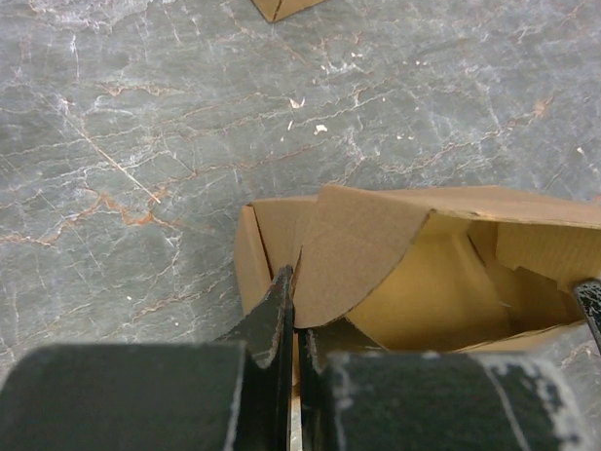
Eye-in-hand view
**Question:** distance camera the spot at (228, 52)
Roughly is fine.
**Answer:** About 0.27 m

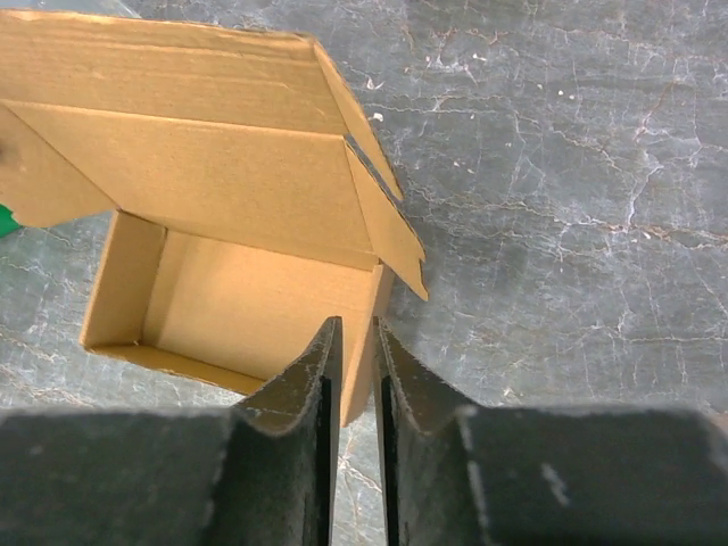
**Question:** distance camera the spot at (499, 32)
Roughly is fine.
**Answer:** About 0.29 m

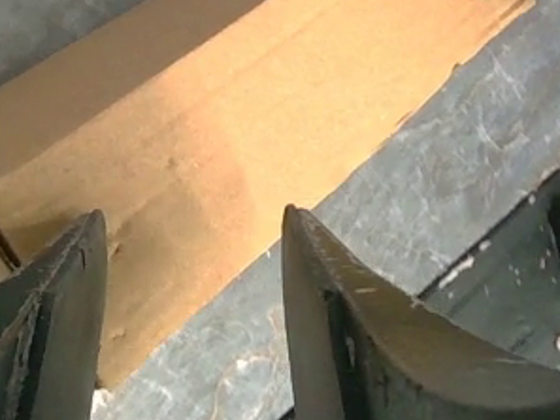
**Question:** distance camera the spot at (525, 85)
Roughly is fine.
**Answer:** About 0.40 m

